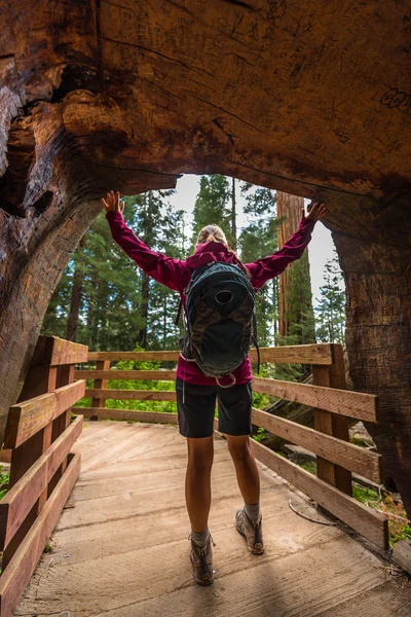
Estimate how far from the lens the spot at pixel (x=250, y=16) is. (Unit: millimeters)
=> approximately 1029 mm
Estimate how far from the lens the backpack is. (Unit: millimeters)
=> approximately 1367 mm
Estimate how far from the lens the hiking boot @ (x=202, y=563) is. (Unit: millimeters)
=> approximately 1465 mm
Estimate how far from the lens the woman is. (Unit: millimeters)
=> approximately 1522 mm
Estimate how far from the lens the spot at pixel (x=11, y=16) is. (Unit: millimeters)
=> approximately 975 mm
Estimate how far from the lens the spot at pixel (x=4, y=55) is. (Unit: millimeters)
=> approximately 983 mm
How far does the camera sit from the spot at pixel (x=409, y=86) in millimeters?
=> approximately 1140 mm
